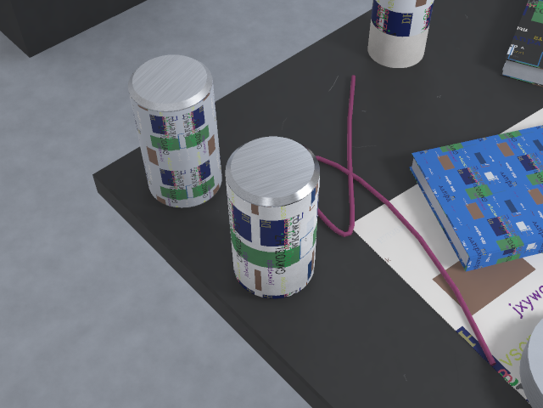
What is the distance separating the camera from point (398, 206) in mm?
635

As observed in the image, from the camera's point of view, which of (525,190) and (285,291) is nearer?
(285,291)

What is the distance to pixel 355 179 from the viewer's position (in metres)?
0.653

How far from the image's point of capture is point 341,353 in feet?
1.789

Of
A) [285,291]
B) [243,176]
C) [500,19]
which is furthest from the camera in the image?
[500,19]

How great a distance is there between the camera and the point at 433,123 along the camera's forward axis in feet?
2.307

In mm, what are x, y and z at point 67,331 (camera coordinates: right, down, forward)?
(-437, 272, 1554)

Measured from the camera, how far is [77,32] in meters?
2.213

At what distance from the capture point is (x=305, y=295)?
578 mm

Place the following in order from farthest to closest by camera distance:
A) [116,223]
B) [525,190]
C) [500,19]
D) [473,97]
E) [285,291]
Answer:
[116,223] > [500,19] > [473,97] > [525,190] > [285,291]

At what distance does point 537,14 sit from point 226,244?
0.433m

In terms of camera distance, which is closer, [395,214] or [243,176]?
[243,176]

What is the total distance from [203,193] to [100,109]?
4.787ft

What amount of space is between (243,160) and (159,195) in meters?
0.148

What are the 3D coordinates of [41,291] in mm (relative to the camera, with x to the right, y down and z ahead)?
(-514, 196, 1619)

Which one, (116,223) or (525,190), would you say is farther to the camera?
(116,223)

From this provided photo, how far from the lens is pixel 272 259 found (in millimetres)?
531

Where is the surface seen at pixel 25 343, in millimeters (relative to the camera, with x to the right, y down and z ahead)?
(-522, 295, 1536)

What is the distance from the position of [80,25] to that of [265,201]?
189.2 cm

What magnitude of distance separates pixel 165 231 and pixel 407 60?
31.6 cm

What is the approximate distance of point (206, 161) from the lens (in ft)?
1.977

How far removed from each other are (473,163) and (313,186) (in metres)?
0.211

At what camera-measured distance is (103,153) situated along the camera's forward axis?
1894 millimetres
